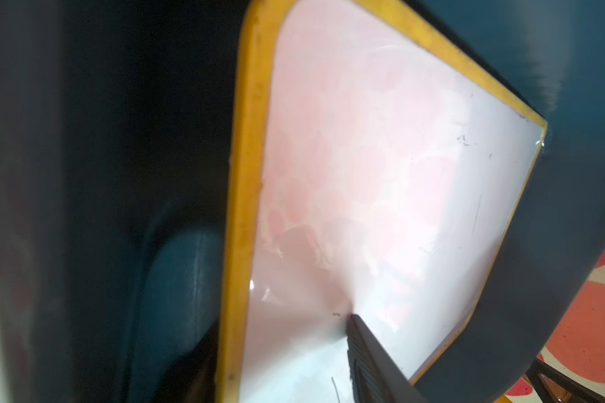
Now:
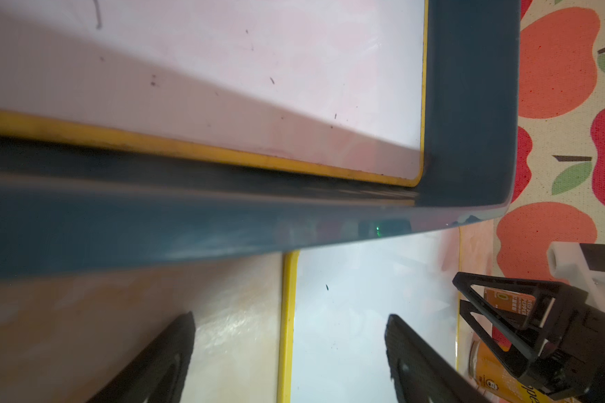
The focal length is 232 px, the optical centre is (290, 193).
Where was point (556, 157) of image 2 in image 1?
out of view
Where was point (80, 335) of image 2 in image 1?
out of view
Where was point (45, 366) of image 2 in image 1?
out of view
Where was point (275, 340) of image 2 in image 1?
out of view
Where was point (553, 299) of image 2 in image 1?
out of view
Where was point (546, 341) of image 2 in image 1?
out of view
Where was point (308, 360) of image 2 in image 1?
out of view
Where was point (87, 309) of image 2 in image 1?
out of view
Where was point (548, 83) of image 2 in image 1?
out of view
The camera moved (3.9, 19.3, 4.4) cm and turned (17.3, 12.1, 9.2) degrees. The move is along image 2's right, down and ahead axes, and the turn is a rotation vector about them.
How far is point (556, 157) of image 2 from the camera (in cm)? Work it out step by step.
Same point in image 1: out of view, so can't triangulate
Depth ≈ 43.5 cm
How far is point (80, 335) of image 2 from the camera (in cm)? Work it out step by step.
Same point in image 1: out of view, so can't triangulate
Depth ≈ 7.4 cm
